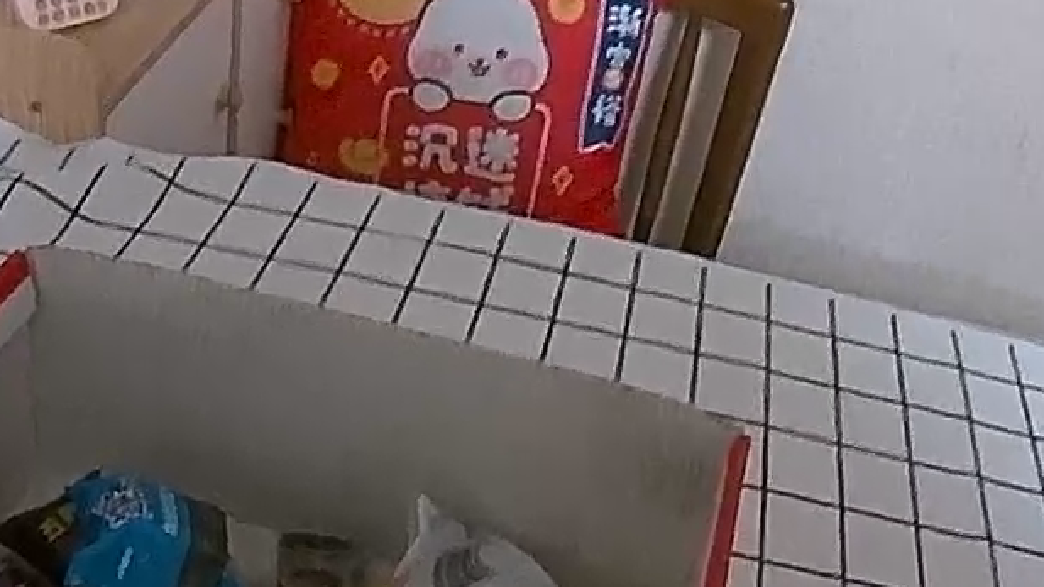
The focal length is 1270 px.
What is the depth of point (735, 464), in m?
0.410
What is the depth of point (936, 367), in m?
0.648
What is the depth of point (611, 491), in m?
0.447
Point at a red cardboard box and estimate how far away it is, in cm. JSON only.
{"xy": [303, 418], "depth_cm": 46.8}
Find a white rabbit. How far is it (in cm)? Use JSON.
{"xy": [483, 29], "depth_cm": 109.6}
